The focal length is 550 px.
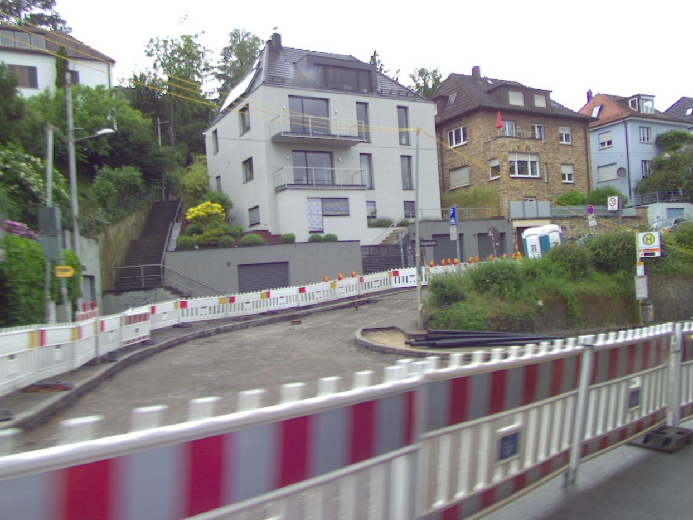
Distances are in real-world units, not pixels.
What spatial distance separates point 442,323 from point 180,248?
1507cm

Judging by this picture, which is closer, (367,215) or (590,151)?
(367,215)

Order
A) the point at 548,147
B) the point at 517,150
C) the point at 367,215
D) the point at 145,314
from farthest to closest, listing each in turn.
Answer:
the point at 548,147
the point at 517,150
the point at 367,215
the point at 145,314

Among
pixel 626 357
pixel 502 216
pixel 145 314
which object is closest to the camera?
pixel 626 357

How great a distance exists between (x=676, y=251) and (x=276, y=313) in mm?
17398

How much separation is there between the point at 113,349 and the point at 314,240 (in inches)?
629

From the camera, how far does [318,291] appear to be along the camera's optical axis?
1053 inches

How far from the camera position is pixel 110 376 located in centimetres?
1234

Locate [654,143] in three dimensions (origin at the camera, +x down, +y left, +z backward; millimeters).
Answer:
(-9858, -26897, -53215)

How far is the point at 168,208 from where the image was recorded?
37.4 meters

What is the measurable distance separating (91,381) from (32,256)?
4.90m

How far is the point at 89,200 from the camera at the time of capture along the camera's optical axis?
1157 inches

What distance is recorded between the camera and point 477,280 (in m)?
19.1

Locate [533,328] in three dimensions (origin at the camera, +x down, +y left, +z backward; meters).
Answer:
(2.19, -6.07, -19.06)

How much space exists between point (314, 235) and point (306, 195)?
293 centimetres

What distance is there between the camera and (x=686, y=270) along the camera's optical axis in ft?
84.3

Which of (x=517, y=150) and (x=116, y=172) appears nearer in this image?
(x=116, y=172)

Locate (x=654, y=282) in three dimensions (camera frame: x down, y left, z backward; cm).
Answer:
(92, -1236, -2419)

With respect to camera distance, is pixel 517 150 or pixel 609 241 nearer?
pixel 609 241

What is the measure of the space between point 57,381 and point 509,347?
12.0m

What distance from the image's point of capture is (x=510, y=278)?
764 inches

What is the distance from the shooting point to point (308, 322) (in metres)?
22.6

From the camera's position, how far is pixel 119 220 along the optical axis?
94.6ft
